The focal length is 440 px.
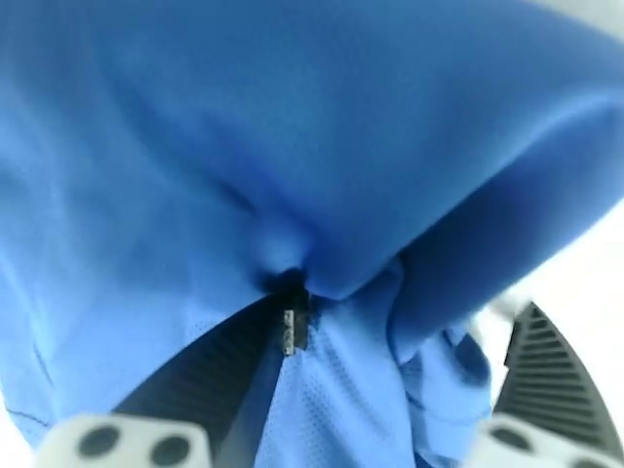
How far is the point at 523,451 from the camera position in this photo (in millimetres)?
72

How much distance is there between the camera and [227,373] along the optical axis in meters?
0.094

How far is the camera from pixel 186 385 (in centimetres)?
8.9

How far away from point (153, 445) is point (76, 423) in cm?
1.4

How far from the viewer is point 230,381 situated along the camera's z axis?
0.092 m

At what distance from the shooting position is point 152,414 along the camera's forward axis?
0.081 meters

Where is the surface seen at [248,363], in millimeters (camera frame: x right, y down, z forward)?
(-16, 29, 99)

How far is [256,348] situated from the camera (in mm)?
104

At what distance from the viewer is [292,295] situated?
129 millimetres

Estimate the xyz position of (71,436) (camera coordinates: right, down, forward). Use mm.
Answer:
(-40, 32, 70)

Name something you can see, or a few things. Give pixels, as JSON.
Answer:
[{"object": "blue shirt", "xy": [244, 146]}]

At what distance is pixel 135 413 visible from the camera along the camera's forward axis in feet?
0.264
